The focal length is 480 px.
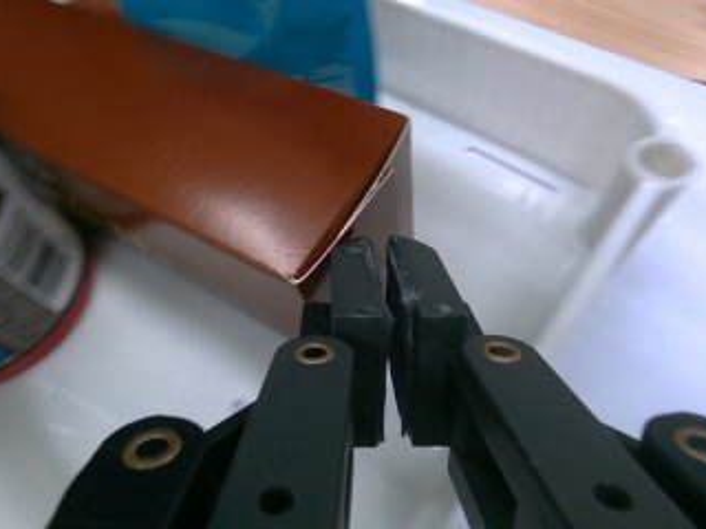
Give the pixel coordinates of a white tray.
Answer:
[548, 133]

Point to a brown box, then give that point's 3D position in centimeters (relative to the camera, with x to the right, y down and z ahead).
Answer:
[140,142], at (-5.1, -3.0, 11.5)

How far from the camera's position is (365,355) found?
0.072 meters

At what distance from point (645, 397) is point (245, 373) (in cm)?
11.1

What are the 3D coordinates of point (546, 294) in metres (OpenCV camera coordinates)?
(0.058, 0.009, 0.144)

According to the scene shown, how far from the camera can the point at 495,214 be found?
161 millimetres

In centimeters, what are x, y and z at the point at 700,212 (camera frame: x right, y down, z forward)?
(11.4, -1.7, 15.6)

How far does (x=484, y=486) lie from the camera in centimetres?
6.5

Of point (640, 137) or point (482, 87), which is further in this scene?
point (482, 87)

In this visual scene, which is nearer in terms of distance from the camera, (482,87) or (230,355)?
(230,355)

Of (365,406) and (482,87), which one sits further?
(482,87)

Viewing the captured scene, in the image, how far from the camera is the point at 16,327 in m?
0.134

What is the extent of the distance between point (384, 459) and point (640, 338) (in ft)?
0.266

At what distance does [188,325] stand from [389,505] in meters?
0.080

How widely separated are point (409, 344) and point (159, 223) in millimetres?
67

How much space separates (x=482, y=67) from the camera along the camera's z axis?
0.162m

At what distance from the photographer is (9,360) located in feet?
0.456

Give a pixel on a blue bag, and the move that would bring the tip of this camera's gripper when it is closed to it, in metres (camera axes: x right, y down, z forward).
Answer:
[250,34], offset (-0.038, -0.072, 0.023)

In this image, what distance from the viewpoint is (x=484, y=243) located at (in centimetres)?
15.5

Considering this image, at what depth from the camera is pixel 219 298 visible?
15.0cm
